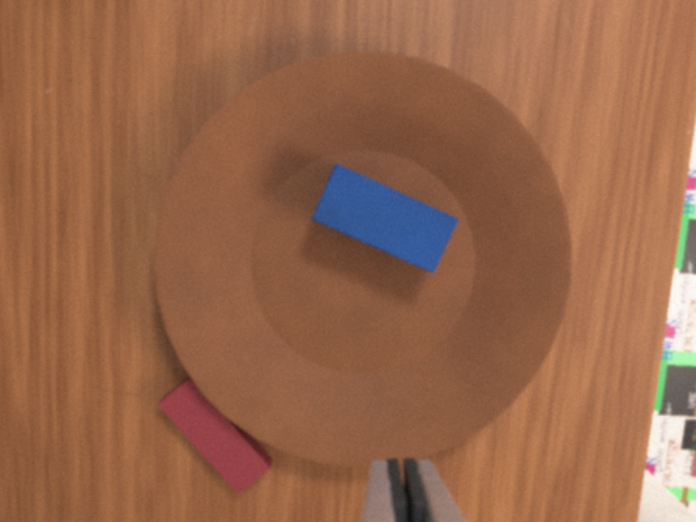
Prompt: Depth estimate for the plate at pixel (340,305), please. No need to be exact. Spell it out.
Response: Three hundred fifty millimetres

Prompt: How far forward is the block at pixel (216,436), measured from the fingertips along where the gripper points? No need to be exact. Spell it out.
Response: Two hundred twenty-eight millimetres

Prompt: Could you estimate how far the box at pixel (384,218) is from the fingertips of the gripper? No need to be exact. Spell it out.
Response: Two hundred ten millimetres

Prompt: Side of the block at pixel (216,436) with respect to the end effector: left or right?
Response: Left

